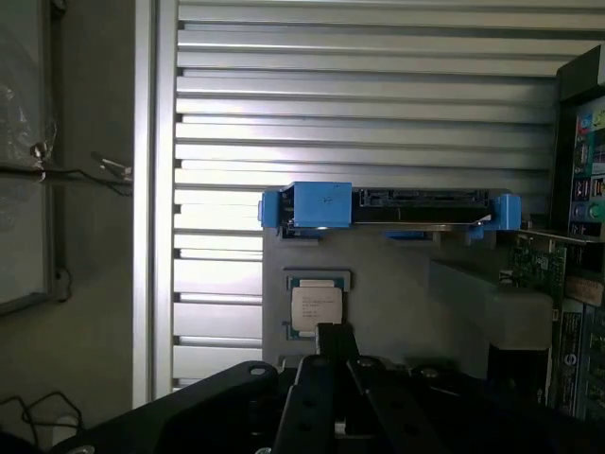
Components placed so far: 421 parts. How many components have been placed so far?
A total of 421 parts have been placed so far.
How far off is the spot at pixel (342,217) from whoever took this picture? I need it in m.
Depth: 0.166 m.
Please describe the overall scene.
The view looks down on a ridged, silvery metal work surface, with a black gripper at the bottom edge. A grey plate or fixture holds a square chip with a metallic top, and a long dark part with bright blue pieces lies above it. Green circuit boards and other electronic items are visible on the right, while a grey floor with dark cables is visible on the left.
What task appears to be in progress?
Handling or sorting computer components.
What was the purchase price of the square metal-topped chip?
The price of the chip cannot be determined from this photo.
